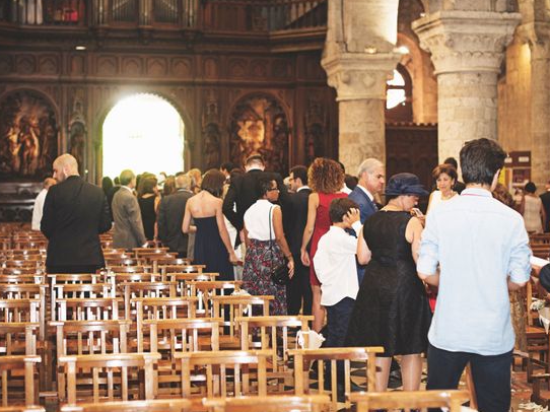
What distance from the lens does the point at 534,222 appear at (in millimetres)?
17729

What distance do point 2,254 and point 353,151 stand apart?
1014 centimetres

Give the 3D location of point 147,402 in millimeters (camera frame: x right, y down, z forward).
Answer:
(-470, 725, 3560)

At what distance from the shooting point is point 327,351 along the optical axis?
4.63 metres

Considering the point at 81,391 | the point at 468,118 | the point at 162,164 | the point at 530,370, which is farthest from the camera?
the point at 162,164

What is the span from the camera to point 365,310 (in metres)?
6.34

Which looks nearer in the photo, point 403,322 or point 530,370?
point 403,322

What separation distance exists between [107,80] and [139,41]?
1.24 m

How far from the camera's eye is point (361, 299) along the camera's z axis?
638cm

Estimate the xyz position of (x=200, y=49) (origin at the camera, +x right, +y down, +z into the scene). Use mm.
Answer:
(-1818, -3822, 23493)

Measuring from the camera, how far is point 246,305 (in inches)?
293

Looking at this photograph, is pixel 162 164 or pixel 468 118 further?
pixel 162 164

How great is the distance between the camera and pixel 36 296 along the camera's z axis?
8.49m

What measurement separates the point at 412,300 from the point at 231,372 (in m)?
1.59

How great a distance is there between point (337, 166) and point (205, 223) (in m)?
2.06

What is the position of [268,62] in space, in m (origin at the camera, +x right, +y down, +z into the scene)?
(-0.16, -3.55, 23.87)

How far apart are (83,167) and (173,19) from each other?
4.19 metres

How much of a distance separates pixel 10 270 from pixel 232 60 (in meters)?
15.2

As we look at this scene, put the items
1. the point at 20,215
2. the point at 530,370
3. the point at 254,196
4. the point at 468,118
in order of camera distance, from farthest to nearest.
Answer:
the point at 20,215
the point at 468,118
the point at 254,196
the point at 530,370

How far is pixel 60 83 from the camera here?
905 inches

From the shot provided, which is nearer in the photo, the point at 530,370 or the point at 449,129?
the point at 530,370

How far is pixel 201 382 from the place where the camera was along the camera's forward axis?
6.11m

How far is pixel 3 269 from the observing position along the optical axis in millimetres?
9323
